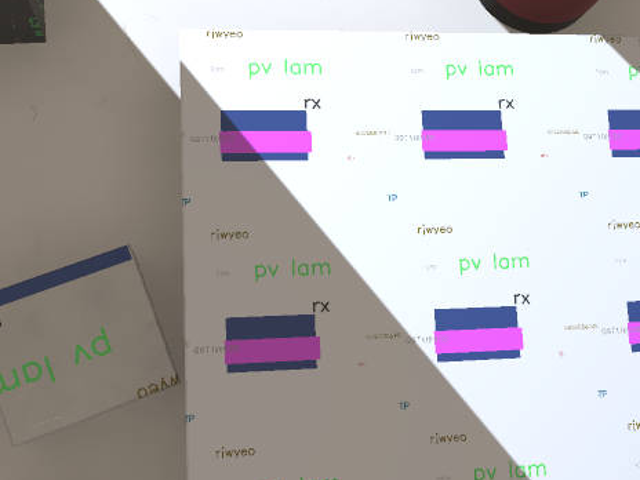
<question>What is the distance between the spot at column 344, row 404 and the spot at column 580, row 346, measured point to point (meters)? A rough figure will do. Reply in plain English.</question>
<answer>My estimate is 0.10 m.</answer>
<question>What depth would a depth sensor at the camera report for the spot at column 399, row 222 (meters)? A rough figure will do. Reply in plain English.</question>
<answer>About 0.40 m.</answer>
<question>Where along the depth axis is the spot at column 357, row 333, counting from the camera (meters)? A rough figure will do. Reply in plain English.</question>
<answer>That's 0.39 m.</answer>
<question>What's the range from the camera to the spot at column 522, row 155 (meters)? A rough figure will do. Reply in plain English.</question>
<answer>I'd estimate 0.41 m.</answer>
